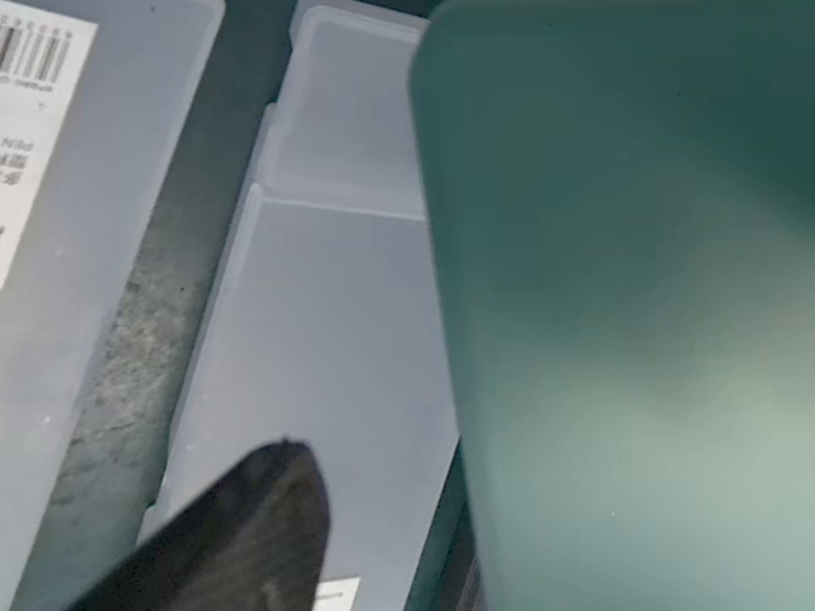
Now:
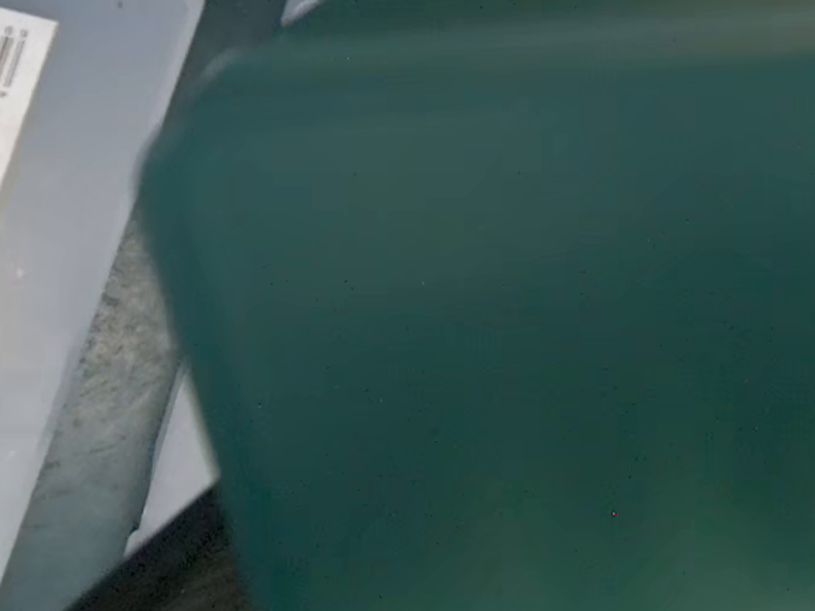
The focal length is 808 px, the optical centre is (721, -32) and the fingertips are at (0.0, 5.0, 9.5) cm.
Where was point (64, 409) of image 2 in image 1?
[90, 386]
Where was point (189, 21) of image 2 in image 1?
[212, 24]
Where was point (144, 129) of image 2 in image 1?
[173, 119]
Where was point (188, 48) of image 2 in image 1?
[210, 48]
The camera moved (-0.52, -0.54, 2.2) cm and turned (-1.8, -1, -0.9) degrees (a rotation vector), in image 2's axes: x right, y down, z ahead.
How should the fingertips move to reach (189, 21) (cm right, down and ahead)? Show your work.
Same point in image 1: (212, 24)
Lens distortion: small
With the camera's turn undone = (212, 24) rotated by (1.8, 1, 0.9) degrees = (232, -10)
Parallax in x = 232 - 189 = 43 px
Pixels from centre = 232 - 721 = -489 px
Depth = (focal length * move right - pixels from centre * move ahead) / parallax = (808 * (-0.52) - (-489) * 2.2) / 43 = (-420.16 - (-1075.8)) / 43 = 655.64 / 43 = 15.2 cm
Right of the camera = (x - centre x) * depth / focal length = (189 - 721) * 15.2 / 808 = -10.0 cm
Down from the camera = (y - centre y) * depth / focal length = (21 - (-32)) * 15.2 / 808 = 1.0 cm
Offset = (right, down, depth) - fingertips = (-10.0, 1.0, 15.2) - (0.0, 5.0, 9.5) = (-10.0, -4.0, 5.7) cm
Between the fingers? no
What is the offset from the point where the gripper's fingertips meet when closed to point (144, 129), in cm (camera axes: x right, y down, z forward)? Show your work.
Same point in image 1: (173, 119)
Lens distortion: small
With the camera's turn undone = (173, 119) rotated by (1.8, 1, 0.9) degrees = (194, 83)
Parallax in x = 194 - 144 = 50 px
Pixels from centre = 194 - 721 = -527 px
Depth = (focal length * move right - pixels from centre * move ahead) / parallax = (808 * (-0.52) - (-527) * 2.2) / 50 = (-420.16 - (-1159.4)) / 50 = 739.24 / 50 = 14.8 cm
Right of the camera ≈ -10.6 cm
Down from the camera ≈ 2.7 cm
Offset = (right, down, depth) - fingertips = (-10.6, 2.7, 14.8) - (0.0, 5.0, 9.5) = (-10.6, -2.3, 5.3) cm
Between the fingers? no
